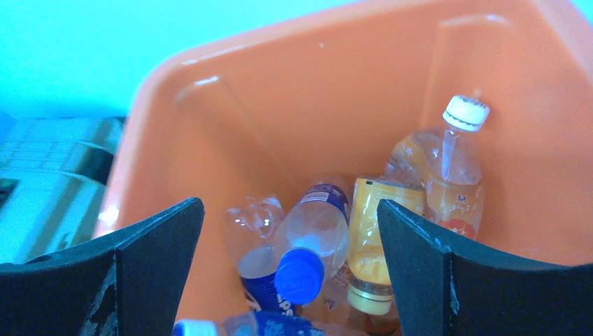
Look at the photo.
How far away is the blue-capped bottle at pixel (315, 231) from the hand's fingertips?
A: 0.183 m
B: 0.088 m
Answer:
B: 0.088 m
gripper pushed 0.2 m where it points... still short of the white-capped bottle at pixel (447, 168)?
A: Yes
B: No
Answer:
B: No
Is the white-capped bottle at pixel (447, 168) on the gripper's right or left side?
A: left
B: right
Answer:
B: right
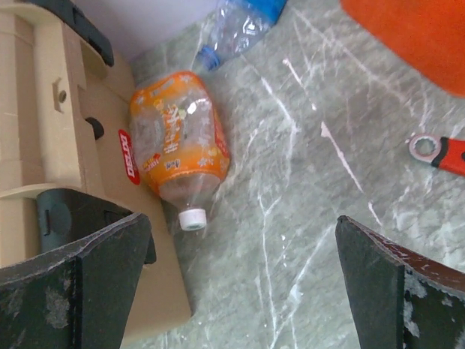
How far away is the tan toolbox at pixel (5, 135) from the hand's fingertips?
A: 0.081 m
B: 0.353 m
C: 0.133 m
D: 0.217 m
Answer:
D: 0.217 m
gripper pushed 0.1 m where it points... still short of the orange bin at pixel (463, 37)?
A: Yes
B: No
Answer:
A: Yes
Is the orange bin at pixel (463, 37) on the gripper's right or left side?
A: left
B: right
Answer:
B: right
